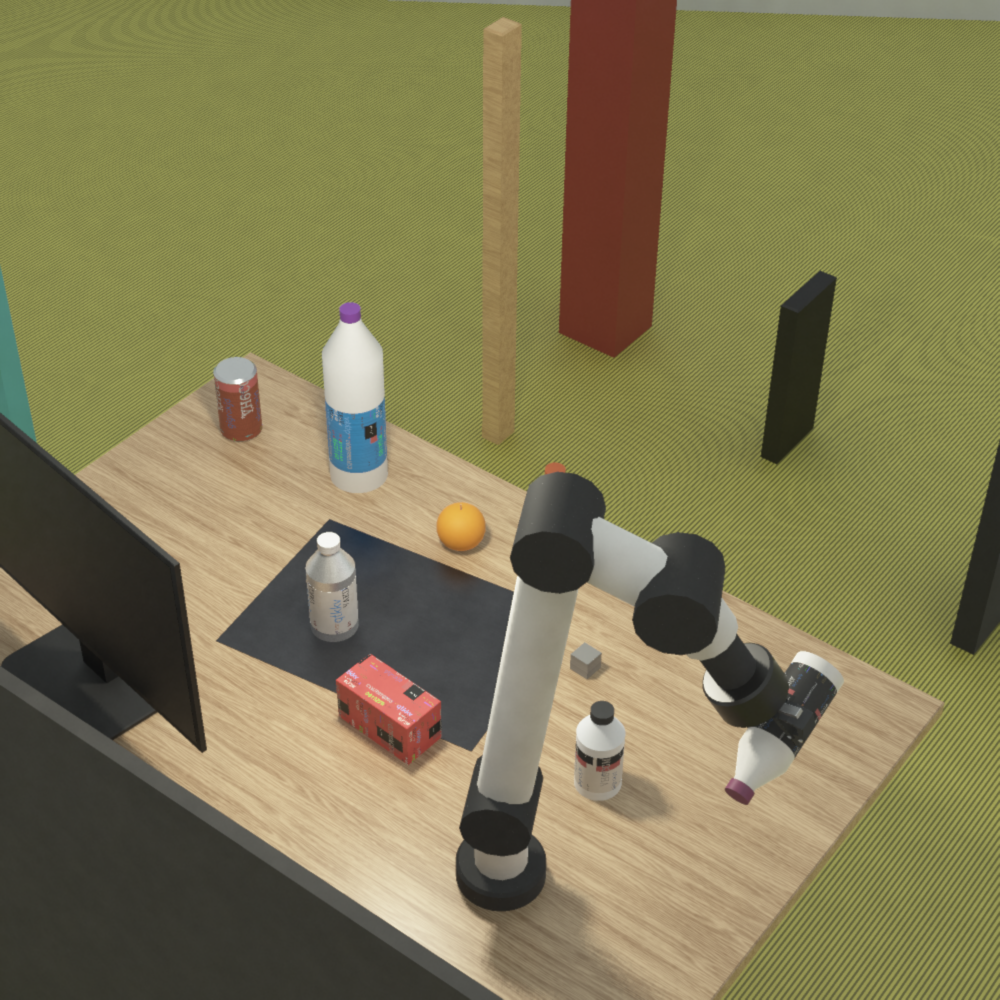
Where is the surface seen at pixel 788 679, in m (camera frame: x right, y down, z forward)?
(0.315, 0.196, 2.023)

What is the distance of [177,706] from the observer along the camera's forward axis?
231.2 cm

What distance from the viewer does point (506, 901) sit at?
2224mm

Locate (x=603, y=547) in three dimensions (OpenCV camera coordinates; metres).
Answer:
(0.103, 0.047, 1.851)

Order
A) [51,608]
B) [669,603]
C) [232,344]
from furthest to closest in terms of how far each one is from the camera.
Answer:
1. [232,344]
2. [51,608]
3. [669,603]

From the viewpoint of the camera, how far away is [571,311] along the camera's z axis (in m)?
4.424

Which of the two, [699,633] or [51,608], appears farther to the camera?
[51,608]

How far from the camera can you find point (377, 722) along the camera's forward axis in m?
2.406

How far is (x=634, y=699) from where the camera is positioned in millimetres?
2501

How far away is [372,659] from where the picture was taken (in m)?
2.452

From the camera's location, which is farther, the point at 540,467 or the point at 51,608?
the point at 540,467

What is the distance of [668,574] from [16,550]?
3.425ft

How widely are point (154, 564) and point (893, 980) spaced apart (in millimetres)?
1628

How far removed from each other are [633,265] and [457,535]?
177.1cm

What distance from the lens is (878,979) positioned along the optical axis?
10.293 feet

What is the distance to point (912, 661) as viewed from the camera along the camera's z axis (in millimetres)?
3690

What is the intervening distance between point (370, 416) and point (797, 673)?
36.28 inches
